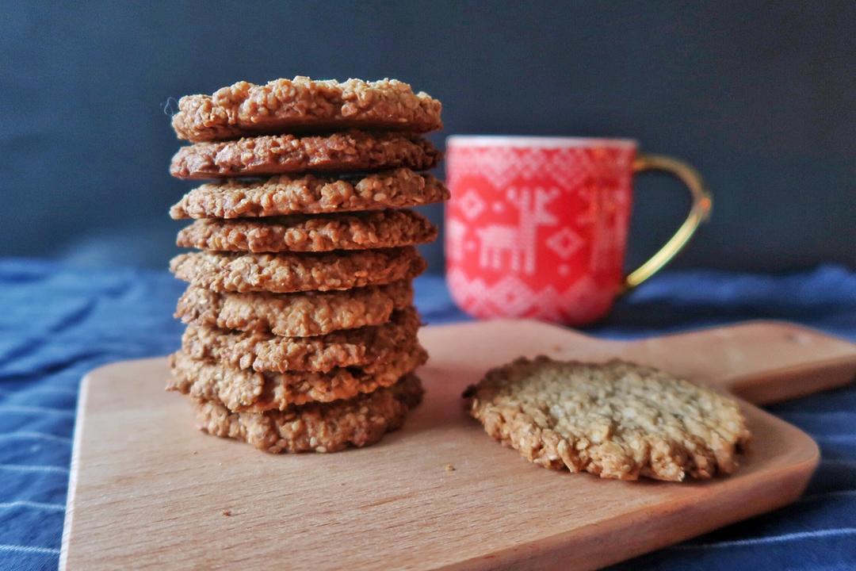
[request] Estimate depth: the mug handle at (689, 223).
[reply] 41.3 cm.
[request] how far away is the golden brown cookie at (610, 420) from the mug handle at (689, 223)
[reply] 17.6 cm.
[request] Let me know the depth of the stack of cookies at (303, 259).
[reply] 26.4 cm.
